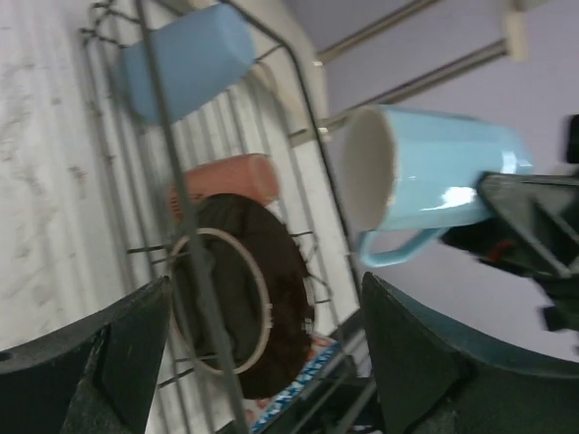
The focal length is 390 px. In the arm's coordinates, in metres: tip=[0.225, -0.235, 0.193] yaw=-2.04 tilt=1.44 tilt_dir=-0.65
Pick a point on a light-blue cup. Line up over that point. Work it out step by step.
Light-blue cup: pixel (412, 164)
Spot straight below the gripper: (32, 344)
Gap right in the image: about 0.079 m
Gap up in the image: about 0.086 m
Image right, in the arm's axes = (cos(yaw), sin(yaw)) = (cos(-2.04), sin(-2.04)) = (-0.452, -0.892)
Image up, in the arm's axes = (-sin(yaw), cos(yaw)) = (0.892, -0.452)
Move = gap right * image right + gap up * image up = 0.079 * (-0.452, -0.892) + 0.086 * (0.892, -0.452) = (0.041, -0.109) m
New position = tip + move = (0.225, -0.235) + (0.041, -0.109) = (0.266, -0.344) m
Distance to move = sqrt(0.041^2 + (-0.109)^2) = 0.116 m
Already lined up (within 0.02 m)? 0.116 >= 0.02, so no
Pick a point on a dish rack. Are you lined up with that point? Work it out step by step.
Dish rack: pixel (144, 157)
Spot straight below the gripper: (32, 344)
Gap right in the image: about 0.056 m
Gap up in the image: about 0.186 m
Image right, in the arm's axes = (cos(yaw), sin(yaw)) = (cos(-2.04), sin(-2.04)) = (-0.452, -0.892)
Image up, in the arm's axes = (-sin(yaw), cos(yaw)) = (0.892, -0.452)
Move = gap right * image right + gap up * image up = 0.056 * (-0.452, -0.892) + 0.186 * (0.892, -0.452) = (0.141, -0.134) m
New position = tip + move = (0.225, -0.235) + (0.141, -0.134) = (0.366, -0.369) m
Distance to move = sqrt(0.141^2 + (-0.134)^2) = 0.195 m
Lined up (within 0.02 m)? 0.195 >= 0.02, so no
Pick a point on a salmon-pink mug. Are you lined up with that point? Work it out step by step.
Salmon-pink mug: pixel (247, 174)
Spot straight below the gripper: (32, 344)
Gap right in the image: about 0.086 m
Gap up in the image: about 0.139 m
Image right, in the arm's axes = (cos(yaw), sin(yaw)) = (cos(-2.04), sin(-2.04)) = (-0.452, -0.892)
Image up, in the arm's axes = (-sin(yaw), cos(yaw)) = (0.892, -0.452)
Move = gap right * image right + gap up * image up = 0.086 * (-0.452, -0.892) + 0.139 * (0.892, -0.452) = (0.085, -0.140) m
New position = tip + move = (0.225, -0.235) + (0.085, -0.140) = (0.310, -0.375) m
Distance to move = sqrt(0.085^2 + (-0.140)^2) = 0.164 m
Lined up (within 0.02 m)? 0.164 >= 0.02, so no
